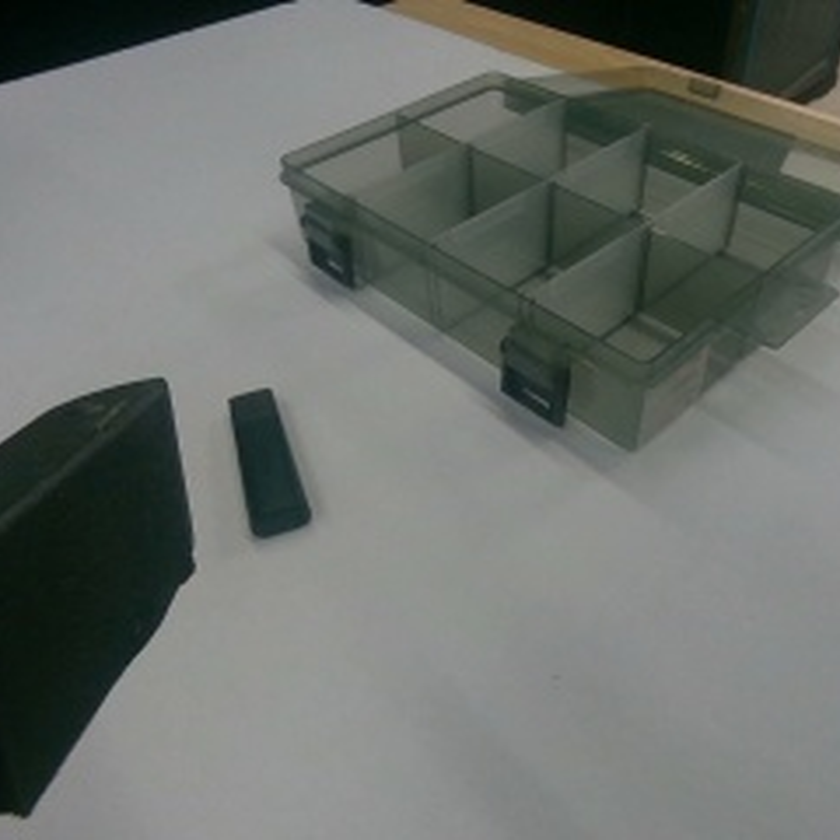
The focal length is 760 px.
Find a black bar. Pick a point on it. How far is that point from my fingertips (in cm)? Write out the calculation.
Where the fingertips would meet: at (559, 464), depth ~ 11.2 cm
Black bar: at (267, 460), depth ~ 24.4 cm
Forward = object depth - fingertip depth = 24.4 - 11.2 = 13.2 cm
Right of the fingertips ~ -8.3 cm
Down from the fingertips ~ 0.7 cm
Straight-line distance = sqrt(forward**2 + right**2 + down**2) = sqrt(13.2**2 + (-8.3)**2 + 0.7**2) = 15.6 cm
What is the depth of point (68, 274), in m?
0.339
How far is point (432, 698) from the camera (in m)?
0.196
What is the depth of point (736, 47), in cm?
147.5
